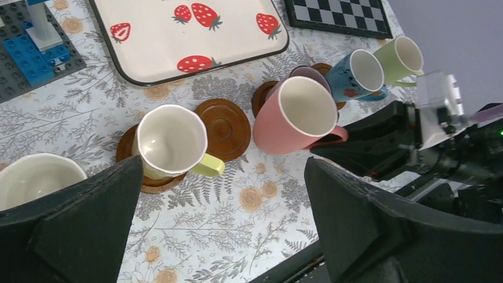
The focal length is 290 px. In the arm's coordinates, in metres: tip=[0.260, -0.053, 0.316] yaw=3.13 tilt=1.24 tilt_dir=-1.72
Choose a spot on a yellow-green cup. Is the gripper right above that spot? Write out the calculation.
Yellow-green cup: pixel (170, 141)
Where the gripper would land: (146, 208)
Gap right in the picture ≈ 0.024 m
Gap up in the picture ≈ 0.095 m
Picture right, in the arm's axes = (cos(yaw), sin(yaw)) = (cos(3.13), sin(3.13)) = (-1.000, 0.012)
Picture up, in the arm's axes = (-sin(yaw), cos(yaw)) = (-0.012, -1.000)
Move = gap right × picture right + gap up × picture up = 0.024 × (-1.000, 0.012) + 0.095 × (-0.012, -1.000) = (-0.025, -0.095) m
Goal = tip + move = (0.260, -0.053) + (-0.025, -0.095) = (0.235, -0.148) m
Length of the move = √((-0.025)² + (-0.095)²) = 0.098 m
Lined up (within 0.02 m)? 0.098 ≥ 0.02, so no
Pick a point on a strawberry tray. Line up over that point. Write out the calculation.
Strawberry tray: pixel (189, 21)
Where the gripper would land: (146, 208)
Gap right in the picture ≈ 0.046 m
Gap up in the picture ≈ 0.334 m
Picture right, in the arm's axes = (cos(yaw), sin(yaw)) = (cos(3.13), sin(3.13)) = (-1.000, 0.012)
Picture up, in the arm's axes = (-sin(yaw), cos(yaw)) = (-0.012, -1.000)
Move = gap right × picture right + gap up × picture up = 0.046 × (-1.000, 0.012) + 0.334 × (-0.012, -1.000) = (-0.050, -0.333) m
Goal = tip + move = (0.260, -0.053) + (-0.050, -0.333) = (0.210, -0.386) m
Length of the move = √((-0.050)² + (-0.333)²) = 0.337 m
Lined up before the move (within 0.02 m)? 0.337 ≥ 0.02, so no
